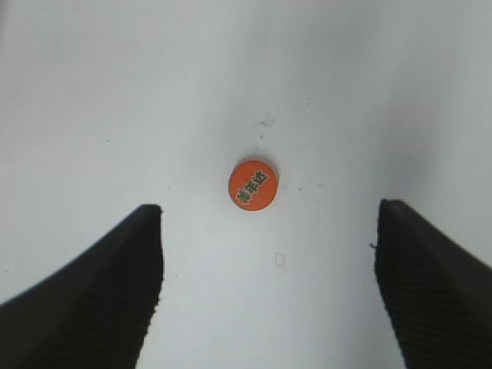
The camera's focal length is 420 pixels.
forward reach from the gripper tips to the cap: 4.3 in
